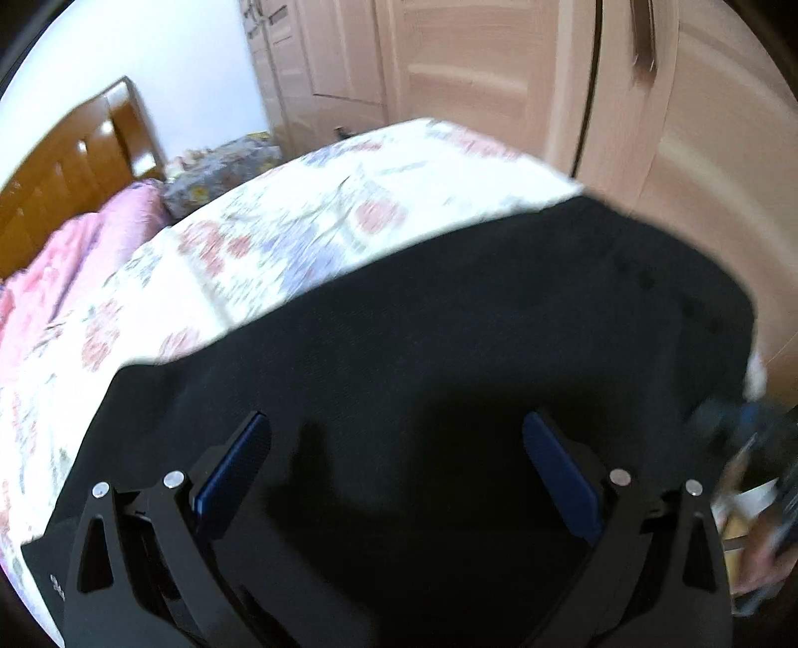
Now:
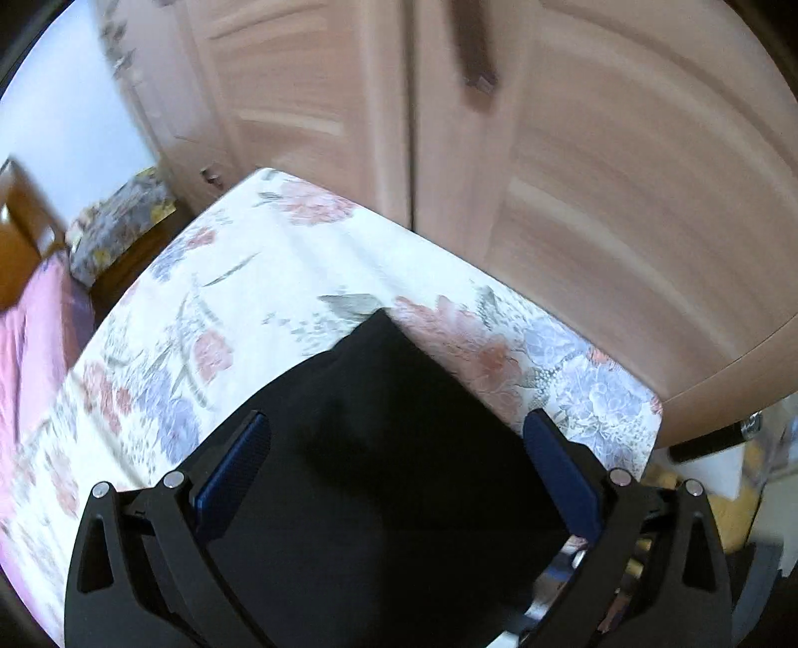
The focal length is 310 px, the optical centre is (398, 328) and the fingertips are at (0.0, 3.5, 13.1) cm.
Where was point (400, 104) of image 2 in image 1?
[586, 73]
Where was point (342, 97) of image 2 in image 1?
[533, 60]
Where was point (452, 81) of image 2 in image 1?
[625, 60]
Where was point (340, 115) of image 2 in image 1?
[526, 75]
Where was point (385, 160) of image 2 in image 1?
[559, 119]
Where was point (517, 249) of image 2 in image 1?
[662, 203]
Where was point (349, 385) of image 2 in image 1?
[524, 257]
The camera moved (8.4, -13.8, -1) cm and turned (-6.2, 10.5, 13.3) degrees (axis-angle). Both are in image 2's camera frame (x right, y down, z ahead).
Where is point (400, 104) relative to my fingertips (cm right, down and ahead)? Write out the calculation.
Same point in image 1: (586, 73)
Lens distortion: too large to triangulate
Depth by eye: about 19.1 cm
Right of the camera: about 0.2 cm
Down from the camera: about -17.1 cm
From the fingertips = (right, down, depth) - fingertips = (0.2, -17.1, 19.1) - (0.0, 3.5, 13.1) = (0.2, -20.6, 6.0) cm
Is that point where the fingertips would close? no
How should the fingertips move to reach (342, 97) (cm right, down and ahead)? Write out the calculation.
Same point in image 1: (533, 60)
Lens distortion: too large to triangulate
Depth by eye: about 21.4 cm
Right of the camera: about -4.9 cm
Down from the camera: about -20.5 cm
From the fingertips = (right, down, depth) - fingertips = (-4.9, -20.5, 21.4) - (0.0, 3.5, 13.1) = (-4.9, -24.0, 8.3) cm
Is that point where the fingertips would close? no
